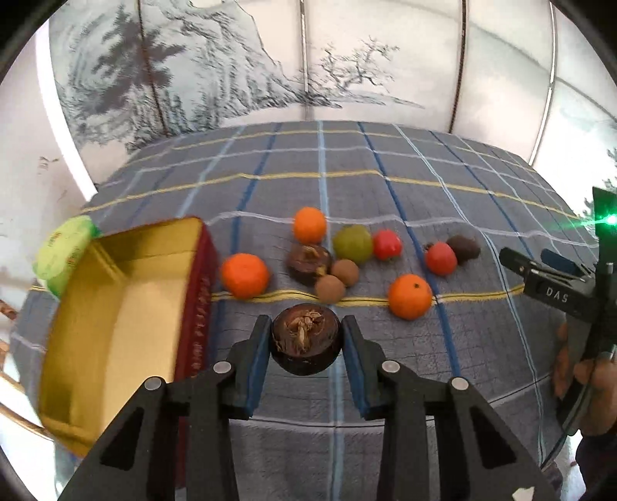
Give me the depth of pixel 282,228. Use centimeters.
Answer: 26.5cm.
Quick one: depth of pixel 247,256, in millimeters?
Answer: 201mm.
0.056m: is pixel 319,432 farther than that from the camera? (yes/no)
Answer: Yes.
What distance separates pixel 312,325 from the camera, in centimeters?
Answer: 10.1cm.
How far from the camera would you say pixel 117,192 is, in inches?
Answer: 15.2in.
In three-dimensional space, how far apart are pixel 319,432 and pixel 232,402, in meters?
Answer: 0.107m.
